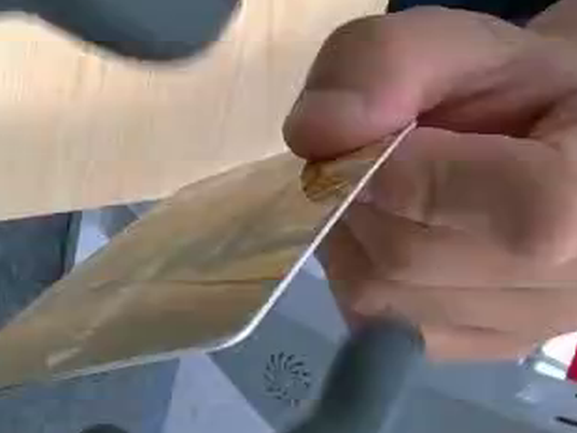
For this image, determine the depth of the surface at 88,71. around 40.1 cm
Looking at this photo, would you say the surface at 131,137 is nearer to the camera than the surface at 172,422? yes
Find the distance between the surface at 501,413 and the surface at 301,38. around 75.0 cm
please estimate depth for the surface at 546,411 around 112.2 cm
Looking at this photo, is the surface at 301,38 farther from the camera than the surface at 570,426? no
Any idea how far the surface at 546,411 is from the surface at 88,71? around 91.3 cm
